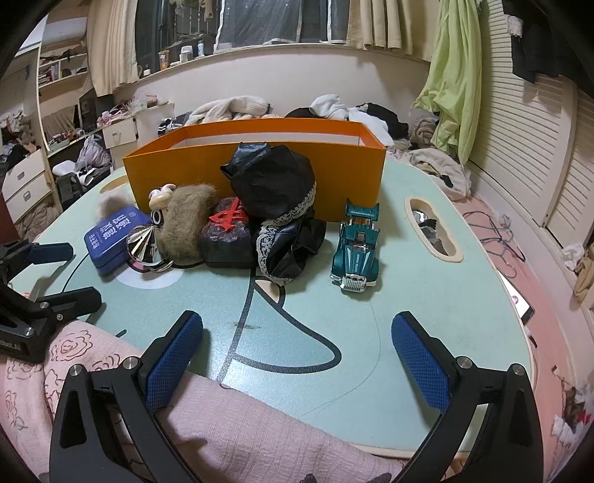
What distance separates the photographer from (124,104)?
1223 mm

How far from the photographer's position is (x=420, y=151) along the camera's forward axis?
77.6 centimetres

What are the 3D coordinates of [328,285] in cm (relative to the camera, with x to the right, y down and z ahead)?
(2.1, 2.2, 13.9)

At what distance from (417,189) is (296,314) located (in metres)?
0.233

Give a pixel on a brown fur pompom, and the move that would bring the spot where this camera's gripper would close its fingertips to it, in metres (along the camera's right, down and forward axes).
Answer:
(187, 222), offset (-0.072, -0.054, 0.009)

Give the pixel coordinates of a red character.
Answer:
(228,223)

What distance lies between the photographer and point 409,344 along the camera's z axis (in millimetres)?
85

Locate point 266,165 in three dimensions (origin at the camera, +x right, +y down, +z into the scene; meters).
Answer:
(-0.016, -0.047, 0.120)

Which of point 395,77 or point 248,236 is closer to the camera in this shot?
point 248,236

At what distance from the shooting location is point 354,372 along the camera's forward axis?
9.5 cm

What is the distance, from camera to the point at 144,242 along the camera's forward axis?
13.8 cm

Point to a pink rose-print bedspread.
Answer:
(92, 356)

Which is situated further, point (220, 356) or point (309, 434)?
point (220, 356)

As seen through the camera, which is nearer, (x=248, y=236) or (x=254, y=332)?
(x=254, y=332)

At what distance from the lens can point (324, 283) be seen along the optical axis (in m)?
0.140

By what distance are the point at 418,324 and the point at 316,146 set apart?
126mm

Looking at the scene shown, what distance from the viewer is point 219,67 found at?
109.1 centimetres

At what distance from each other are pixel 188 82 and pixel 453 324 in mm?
1822

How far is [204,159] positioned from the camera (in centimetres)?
16.5

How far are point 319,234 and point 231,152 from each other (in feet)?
0.298
